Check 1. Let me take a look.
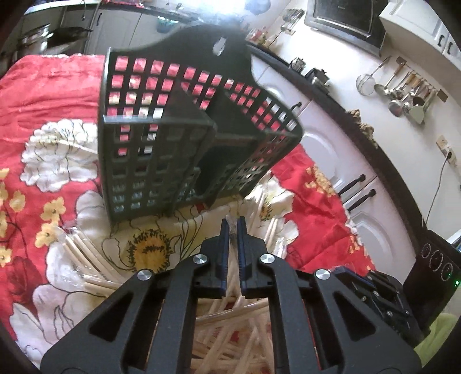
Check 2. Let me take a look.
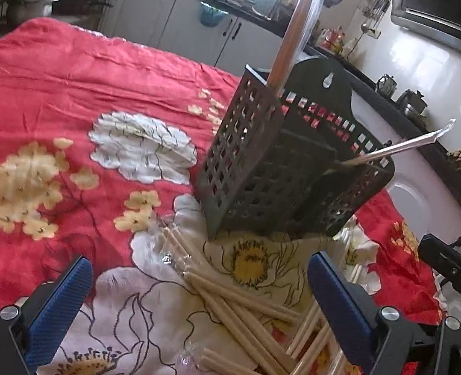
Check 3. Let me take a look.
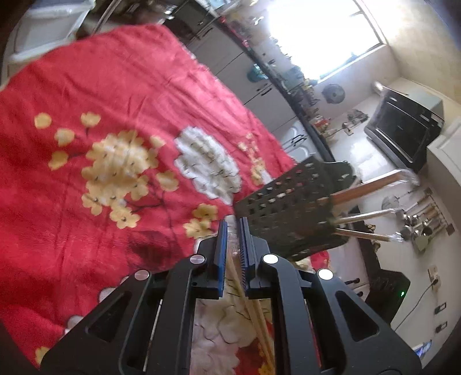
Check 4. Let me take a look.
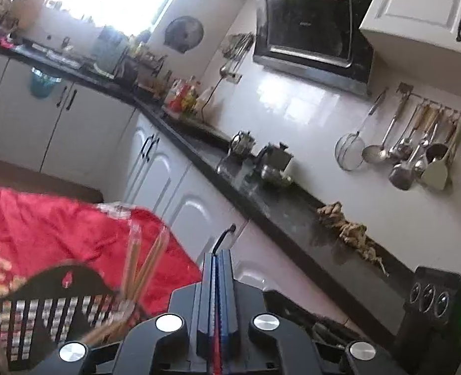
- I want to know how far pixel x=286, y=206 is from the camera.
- 40.0 inches
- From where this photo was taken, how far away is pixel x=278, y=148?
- 55.8 inches
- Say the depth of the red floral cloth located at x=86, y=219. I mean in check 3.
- 3.6 inches
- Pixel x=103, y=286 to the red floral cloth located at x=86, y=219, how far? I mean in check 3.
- 1.8 inches
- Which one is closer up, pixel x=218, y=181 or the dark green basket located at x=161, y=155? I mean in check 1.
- The dark green basket located at x=161, y=155
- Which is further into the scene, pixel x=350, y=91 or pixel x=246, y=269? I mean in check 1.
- Pixel x=350, y=91
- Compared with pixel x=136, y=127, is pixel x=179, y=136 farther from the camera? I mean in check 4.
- No
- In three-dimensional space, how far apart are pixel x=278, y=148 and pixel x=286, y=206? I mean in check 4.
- 18.5 inches
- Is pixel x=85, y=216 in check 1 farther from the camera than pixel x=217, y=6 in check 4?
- No
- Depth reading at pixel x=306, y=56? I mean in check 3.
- 66.8 inches
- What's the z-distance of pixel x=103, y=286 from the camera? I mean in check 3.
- 3.0 inches
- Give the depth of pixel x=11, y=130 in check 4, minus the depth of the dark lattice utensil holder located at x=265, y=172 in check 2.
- 47.7 inches
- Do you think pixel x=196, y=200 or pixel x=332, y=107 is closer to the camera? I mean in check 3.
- Pixel x=196, y=200
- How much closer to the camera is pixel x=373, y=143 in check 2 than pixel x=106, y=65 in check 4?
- 67.4 inches
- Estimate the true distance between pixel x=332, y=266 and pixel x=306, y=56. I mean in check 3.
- 91.2 inches
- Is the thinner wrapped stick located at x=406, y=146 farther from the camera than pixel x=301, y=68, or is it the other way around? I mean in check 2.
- Pixel x=301, y=68
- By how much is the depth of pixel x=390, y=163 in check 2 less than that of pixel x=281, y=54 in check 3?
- 56.7 inches
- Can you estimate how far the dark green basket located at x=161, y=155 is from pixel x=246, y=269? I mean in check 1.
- 2.9 inches
